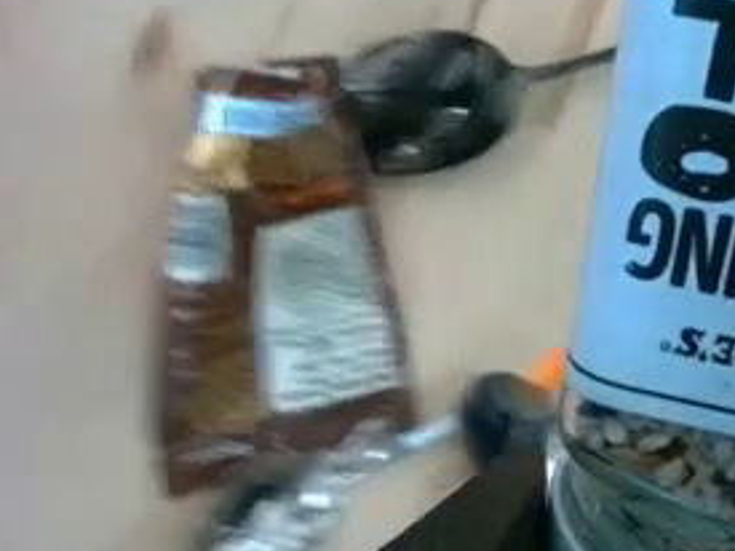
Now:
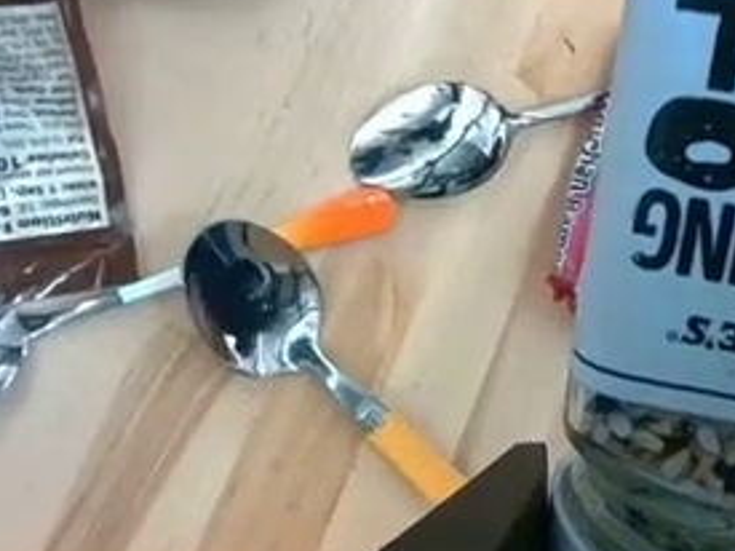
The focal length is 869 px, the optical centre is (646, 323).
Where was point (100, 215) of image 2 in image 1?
[389, 375]
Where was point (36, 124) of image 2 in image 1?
[343, 305]
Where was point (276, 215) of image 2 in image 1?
[526, 362]
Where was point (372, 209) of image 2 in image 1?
hidden
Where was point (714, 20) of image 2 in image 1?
moved
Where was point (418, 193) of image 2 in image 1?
hidden
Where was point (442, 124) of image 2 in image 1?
hidden
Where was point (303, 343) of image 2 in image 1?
hidden
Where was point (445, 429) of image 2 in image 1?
hidden
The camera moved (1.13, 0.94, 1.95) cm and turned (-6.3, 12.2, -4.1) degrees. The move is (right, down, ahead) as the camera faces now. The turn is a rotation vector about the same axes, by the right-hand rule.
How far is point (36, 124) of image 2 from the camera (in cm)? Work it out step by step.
In image 1: (343, 305)
Lens distortion: too large to triangulate
Depth ≈ 22.7 cm
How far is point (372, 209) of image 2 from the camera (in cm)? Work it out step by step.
In image 1: hidden, so can't triangulate
Depth ≈ 30.6 cm
